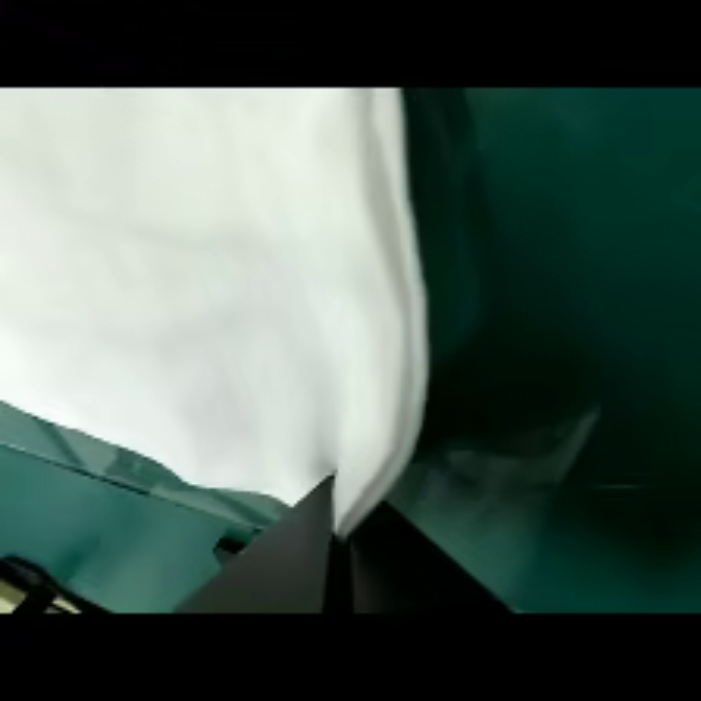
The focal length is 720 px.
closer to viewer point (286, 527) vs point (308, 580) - point (308, 580)
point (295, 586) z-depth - 4.4 inches
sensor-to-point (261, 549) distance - 5.0 inches
